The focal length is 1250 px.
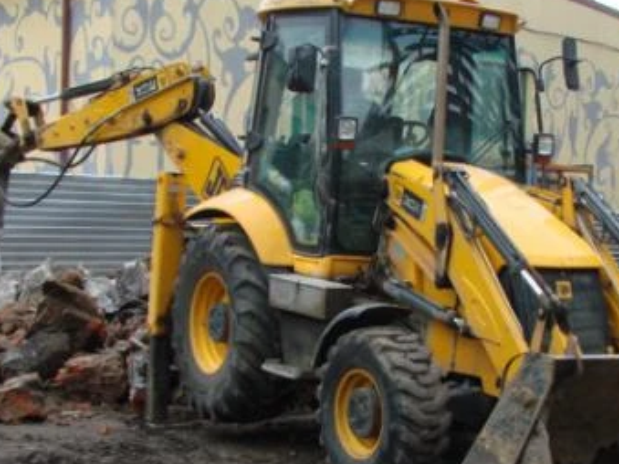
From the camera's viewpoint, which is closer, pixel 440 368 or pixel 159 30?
pixel 440 368

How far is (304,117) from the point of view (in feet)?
27.0

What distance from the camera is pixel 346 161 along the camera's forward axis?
787 cm

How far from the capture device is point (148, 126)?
966cm

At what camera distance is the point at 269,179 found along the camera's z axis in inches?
338

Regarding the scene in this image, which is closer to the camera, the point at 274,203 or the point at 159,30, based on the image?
the point at 274,203

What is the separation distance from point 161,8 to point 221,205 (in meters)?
8.19

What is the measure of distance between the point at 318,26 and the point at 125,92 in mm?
2275

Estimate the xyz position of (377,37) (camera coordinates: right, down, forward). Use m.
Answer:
(0.43, -1.23, 7.94)

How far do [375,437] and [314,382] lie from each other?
1.29 metres

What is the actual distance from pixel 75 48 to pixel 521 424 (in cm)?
1183

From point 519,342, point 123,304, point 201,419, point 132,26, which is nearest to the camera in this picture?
point 519,342

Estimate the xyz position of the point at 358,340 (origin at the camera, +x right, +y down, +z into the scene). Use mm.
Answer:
(278, 613, 7043)

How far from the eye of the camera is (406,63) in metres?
7.98

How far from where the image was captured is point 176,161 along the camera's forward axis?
32.3ft

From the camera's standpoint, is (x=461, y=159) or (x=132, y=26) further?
(x=132, y=26)

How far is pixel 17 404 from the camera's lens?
9.26m

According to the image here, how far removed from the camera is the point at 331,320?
7609 mm

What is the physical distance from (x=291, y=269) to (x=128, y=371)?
2.45 meters

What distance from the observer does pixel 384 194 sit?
7806mm

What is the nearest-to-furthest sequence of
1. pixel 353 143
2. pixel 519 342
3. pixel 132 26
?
pixel 519 342 → pixel 353 143 → pixel 132 26

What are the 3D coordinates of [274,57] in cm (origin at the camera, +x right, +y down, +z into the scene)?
(-23, -118, 854)

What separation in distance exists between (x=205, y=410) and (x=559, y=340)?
3.15 meters
